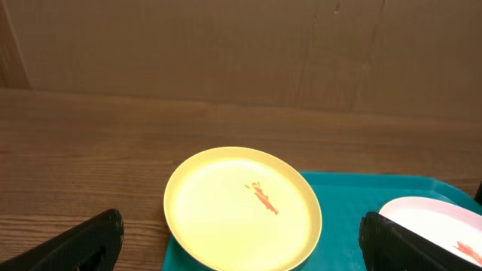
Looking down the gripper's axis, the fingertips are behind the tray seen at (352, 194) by 0.21 m.
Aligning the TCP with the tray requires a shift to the right.
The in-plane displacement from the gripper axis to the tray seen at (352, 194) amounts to 0.16 m to the right and 0.16 m down.
